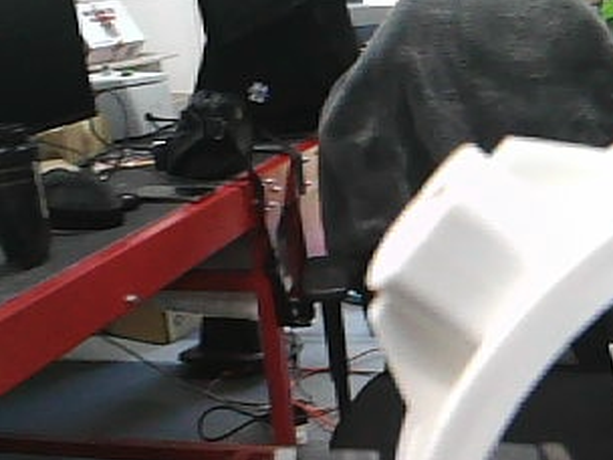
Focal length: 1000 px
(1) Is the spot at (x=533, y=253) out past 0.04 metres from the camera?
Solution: yes
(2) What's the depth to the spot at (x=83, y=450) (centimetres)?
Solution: I'd estimate 251.2 centimetres.
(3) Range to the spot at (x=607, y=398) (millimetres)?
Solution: About 1492 millimetres.
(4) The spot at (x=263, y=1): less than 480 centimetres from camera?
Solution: yes
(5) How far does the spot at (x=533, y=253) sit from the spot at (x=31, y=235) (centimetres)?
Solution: Best guess: 152.5 centimetres.
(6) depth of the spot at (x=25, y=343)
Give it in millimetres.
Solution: It's 1400 millimetres away.
